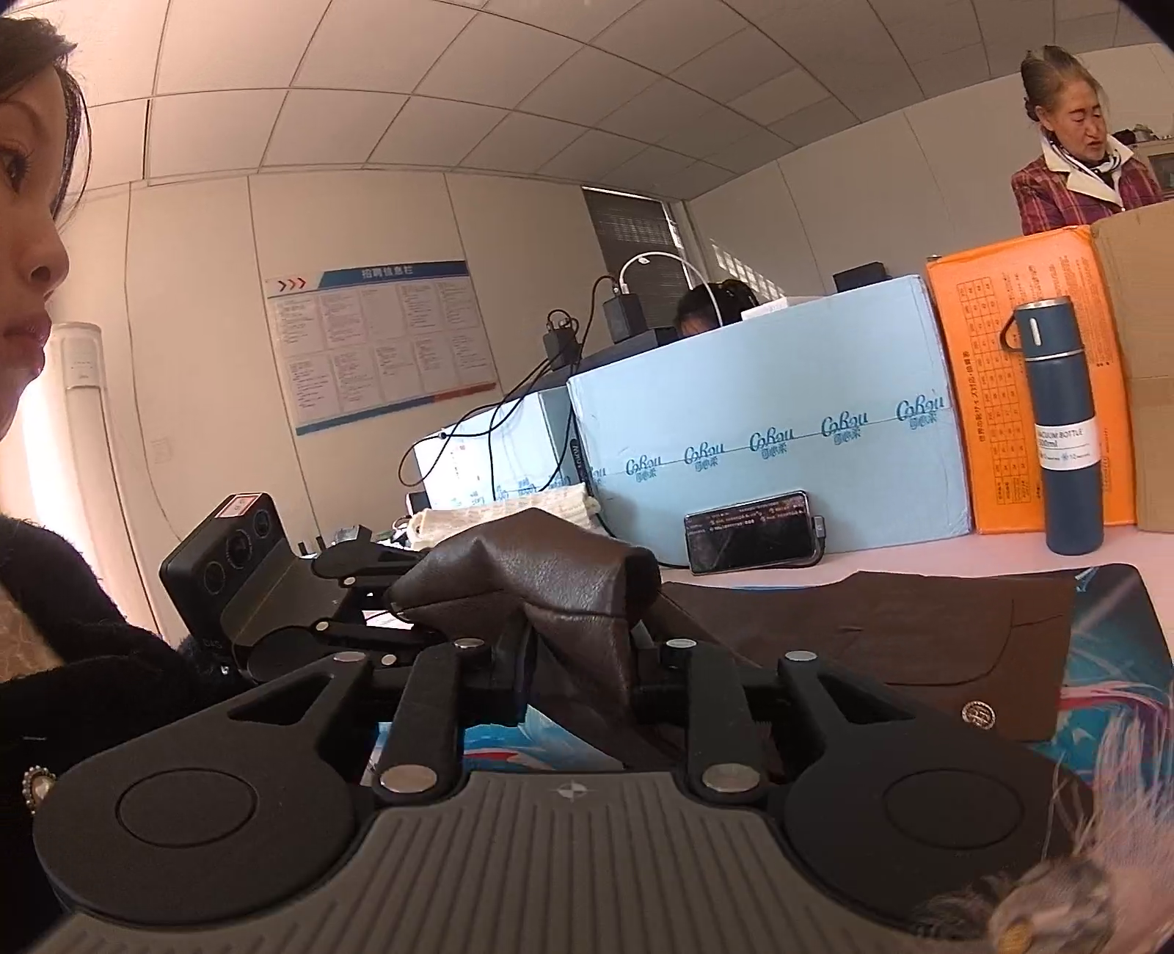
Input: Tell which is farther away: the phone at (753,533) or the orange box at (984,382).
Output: phone
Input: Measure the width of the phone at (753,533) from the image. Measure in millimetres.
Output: 79
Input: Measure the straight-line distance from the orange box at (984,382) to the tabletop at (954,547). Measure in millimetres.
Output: 172
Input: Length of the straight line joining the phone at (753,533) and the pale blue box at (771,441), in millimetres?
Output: 109
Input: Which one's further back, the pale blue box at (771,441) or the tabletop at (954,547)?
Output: pale blue box
